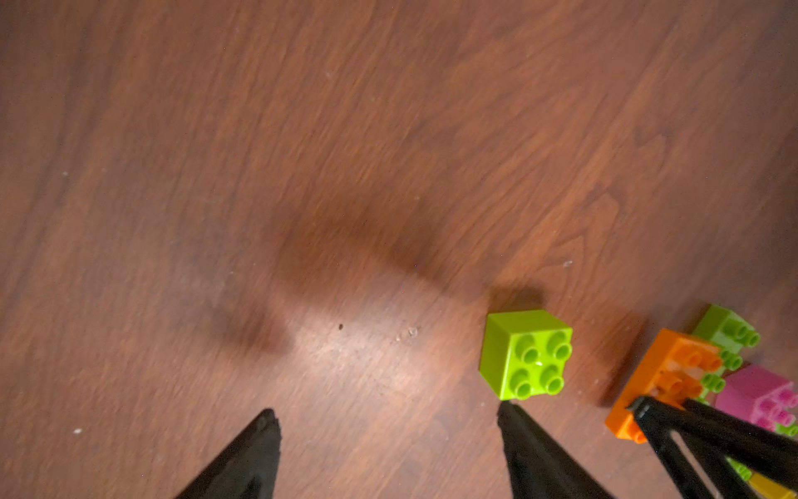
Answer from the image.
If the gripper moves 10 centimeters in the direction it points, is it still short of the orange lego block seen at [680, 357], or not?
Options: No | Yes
No
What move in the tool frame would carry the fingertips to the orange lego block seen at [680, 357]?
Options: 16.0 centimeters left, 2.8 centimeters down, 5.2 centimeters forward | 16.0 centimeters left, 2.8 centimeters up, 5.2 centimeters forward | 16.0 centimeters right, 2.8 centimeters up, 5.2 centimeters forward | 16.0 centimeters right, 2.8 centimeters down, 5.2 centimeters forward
16.0 centimeters right, 2.8 centimeters down, 5.2 centimeters forward
